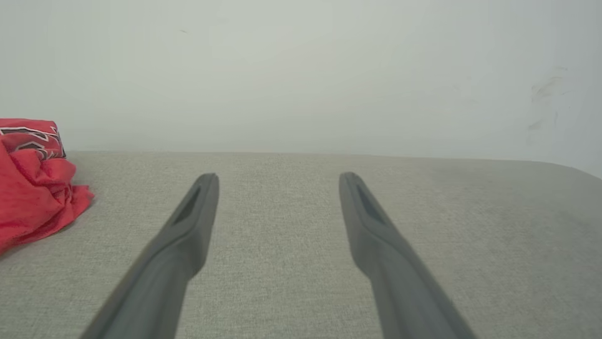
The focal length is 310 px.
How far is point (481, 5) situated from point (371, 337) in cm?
68.9

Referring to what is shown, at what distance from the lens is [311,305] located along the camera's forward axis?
244 mm

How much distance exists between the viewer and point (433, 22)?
0.623 metres

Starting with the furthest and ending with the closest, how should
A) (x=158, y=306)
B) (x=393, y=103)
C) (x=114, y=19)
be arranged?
(x=393, y=103), (x=114, y=19), (x=158, y=306)

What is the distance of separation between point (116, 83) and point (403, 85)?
593 mm

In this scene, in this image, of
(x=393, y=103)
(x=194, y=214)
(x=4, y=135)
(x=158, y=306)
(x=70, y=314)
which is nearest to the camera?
(x=158, y=306)

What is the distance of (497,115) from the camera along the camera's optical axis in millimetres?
754

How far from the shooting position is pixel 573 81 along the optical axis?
74.9 centimetres

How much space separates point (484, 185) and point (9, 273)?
563 millimetres

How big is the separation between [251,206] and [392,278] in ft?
0.938

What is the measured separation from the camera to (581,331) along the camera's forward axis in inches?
9.98

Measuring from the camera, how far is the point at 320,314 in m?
0.239

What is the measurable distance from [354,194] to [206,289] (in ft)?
0.644

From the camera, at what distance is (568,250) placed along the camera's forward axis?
1.131ft

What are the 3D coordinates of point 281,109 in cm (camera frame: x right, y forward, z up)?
(-4.1, 65.2, 12.8)

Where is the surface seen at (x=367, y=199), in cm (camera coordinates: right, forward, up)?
(2.0, 9.1, -0.9)

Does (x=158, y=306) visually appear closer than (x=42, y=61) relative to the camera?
Yes

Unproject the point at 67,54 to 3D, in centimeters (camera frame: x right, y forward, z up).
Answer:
(-43.1, 53.3, 21.4)

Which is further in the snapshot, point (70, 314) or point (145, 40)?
point (145, 40)

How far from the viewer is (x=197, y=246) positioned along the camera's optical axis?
80 millimetres

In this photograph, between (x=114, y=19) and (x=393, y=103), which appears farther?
(x=393, y=103)

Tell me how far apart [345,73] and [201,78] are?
0.295 metres

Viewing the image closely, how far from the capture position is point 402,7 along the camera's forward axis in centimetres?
59.9
